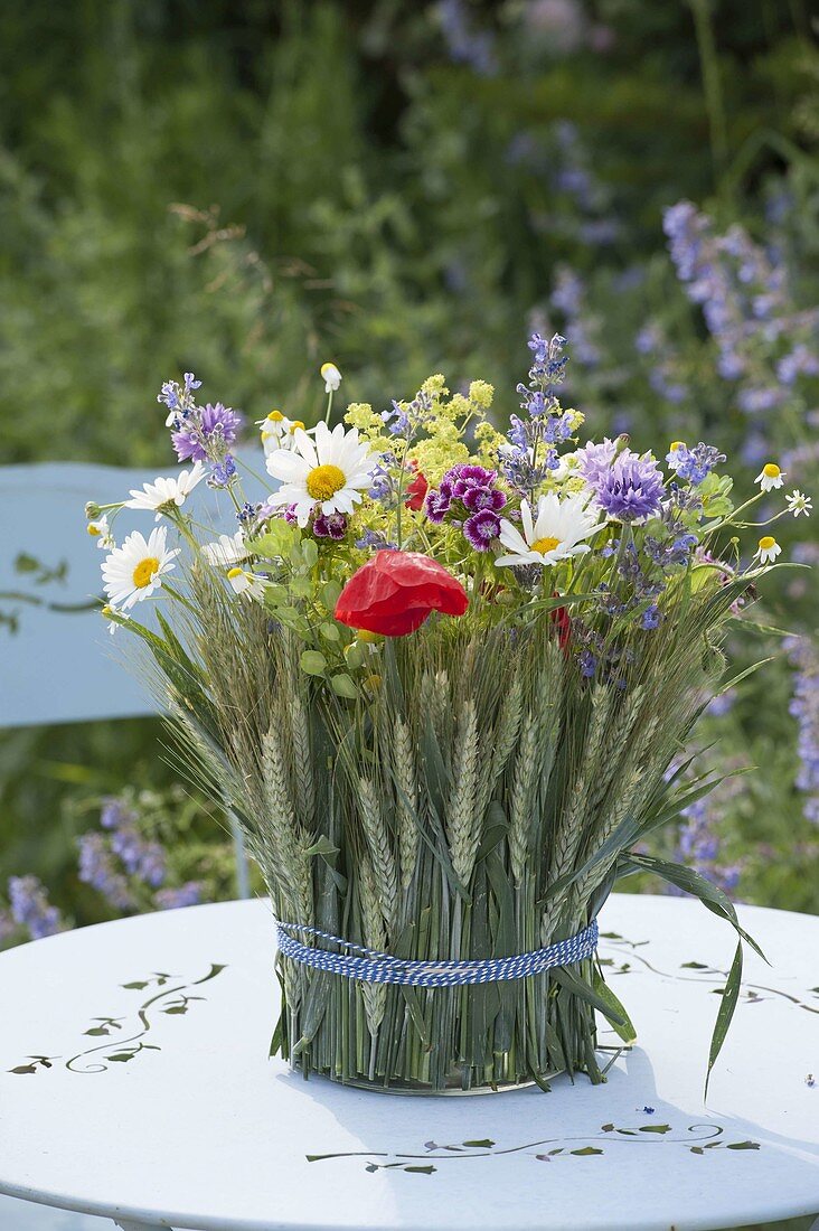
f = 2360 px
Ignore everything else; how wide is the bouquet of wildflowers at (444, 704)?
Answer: 27.0 centimeters
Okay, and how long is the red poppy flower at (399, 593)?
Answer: 5.8 centimeters
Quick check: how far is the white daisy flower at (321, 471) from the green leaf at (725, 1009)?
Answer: 32.7 centimeters
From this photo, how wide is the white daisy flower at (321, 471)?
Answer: 5.5 centimeters
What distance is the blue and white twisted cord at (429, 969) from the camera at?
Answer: 115.7 centimeters
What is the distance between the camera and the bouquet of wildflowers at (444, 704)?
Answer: 111.6 centimeters
